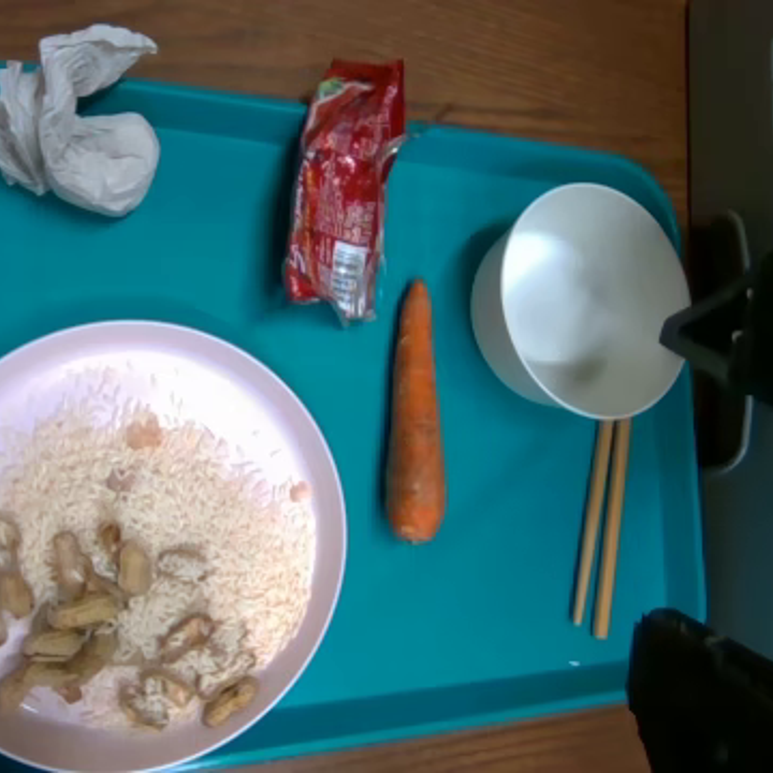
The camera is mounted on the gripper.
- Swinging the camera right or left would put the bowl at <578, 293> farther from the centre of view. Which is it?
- Left
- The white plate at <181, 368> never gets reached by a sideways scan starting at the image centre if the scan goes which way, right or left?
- Right
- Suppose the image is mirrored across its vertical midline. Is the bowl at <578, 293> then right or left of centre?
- Left
